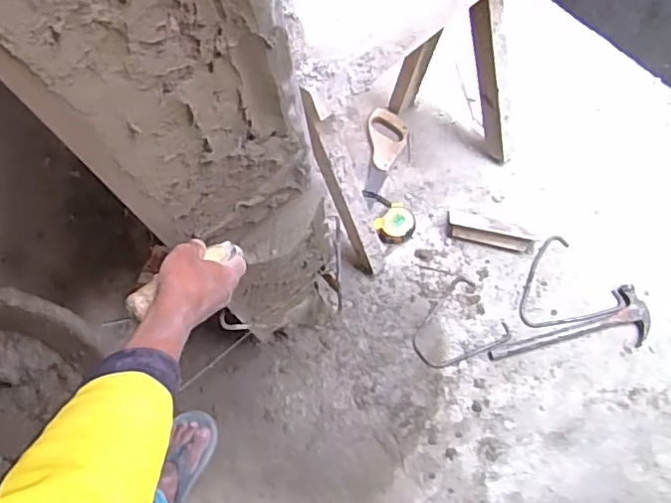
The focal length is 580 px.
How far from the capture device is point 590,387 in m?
1.122

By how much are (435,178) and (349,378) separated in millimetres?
476

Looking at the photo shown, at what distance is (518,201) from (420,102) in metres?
0.321

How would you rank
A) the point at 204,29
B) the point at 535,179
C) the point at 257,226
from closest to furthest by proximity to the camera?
the point at 204,29 < the point at 257,226 < the point at 535,179

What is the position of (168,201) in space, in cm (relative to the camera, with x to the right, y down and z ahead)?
(-15.8, -4.8, 55.1)

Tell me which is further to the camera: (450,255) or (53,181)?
(53,181)

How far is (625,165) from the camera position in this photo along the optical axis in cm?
129.9

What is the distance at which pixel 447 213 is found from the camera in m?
1.259

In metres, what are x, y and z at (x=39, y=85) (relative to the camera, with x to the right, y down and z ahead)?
(-0.184, -0.103, 0.360)

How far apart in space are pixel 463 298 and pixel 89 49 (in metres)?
0.960

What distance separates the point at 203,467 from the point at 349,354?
0.356 metres

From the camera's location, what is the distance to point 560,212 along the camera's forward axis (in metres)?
1.249

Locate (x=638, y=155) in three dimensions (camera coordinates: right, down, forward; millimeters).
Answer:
(678, -215, 1298)

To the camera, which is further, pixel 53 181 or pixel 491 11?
pixel 53 181

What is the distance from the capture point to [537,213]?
1.244 metres

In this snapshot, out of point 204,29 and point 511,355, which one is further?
point 511,355

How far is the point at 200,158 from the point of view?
0.543 m

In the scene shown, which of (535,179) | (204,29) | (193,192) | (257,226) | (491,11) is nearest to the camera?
(204,29)

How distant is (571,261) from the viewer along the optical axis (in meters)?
1.208

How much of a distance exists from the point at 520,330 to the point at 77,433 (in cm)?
96.9

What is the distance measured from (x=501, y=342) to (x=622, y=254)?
0.324 metres

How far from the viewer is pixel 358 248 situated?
1.149m

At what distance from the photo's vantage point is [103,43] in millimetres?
384
